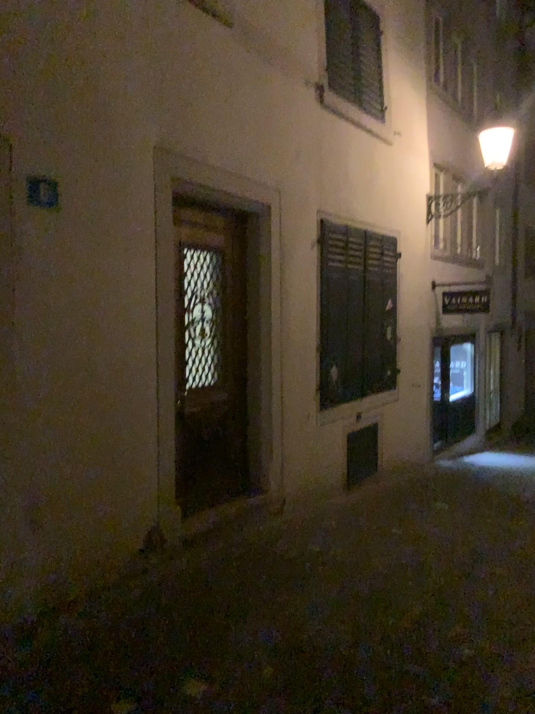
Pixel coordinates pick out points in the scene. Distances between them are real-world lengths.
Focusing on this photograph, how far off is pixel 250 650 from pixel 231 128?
3709 millimetres

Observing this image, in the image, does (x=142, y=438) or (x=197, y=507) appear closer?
(x=142, y=438)

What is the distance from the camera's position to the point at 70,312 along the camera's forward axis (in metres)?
3.43

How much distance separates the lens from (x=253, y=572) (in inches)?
163

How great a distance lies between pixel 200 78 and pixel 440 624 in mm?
4109

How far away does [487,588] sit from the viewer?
394 cm

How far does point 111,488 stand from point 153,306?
4.11ft

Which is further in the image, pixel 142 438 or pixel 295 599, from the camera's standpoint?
pixel 142 438

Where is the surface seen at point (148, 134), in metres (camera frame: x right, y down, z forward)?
(-0.80, -1.45, 4.00)

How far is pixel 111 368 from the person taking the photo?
378 centimetres

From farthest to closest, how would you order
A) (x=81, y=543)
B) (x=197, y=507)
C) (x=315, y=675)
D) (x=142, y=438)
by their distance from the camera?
1. (x=197, y=507)
2. (x=142, y=438)
3. (x=81, y=543)
4. (x=315, y=675)

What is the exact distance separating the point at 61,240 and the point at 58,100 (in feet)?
2.52

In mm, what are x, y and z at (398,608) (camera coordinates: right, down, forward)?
(841, 1646, 3770)

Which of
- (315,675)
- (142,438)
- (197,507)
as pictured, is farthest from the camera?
(197,507)

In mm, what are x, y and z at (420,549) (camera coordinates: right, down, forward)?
(1161, 1505, 4457)

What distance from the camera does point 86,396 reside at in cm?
358

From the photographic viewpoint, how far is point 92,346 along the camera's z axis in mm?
3596

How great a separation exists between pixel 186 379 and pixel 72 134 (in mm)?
2140

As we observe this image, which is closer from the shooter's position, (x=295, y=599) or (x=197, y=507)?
(x=295, y=599)

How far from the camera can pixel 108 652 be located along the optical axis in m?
3.08

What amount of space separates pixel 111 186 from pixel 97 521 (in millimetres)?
2098

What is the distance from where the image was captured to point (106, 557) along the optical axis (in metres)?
3.79

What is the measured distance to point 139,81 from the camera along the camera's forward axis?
12.7ft
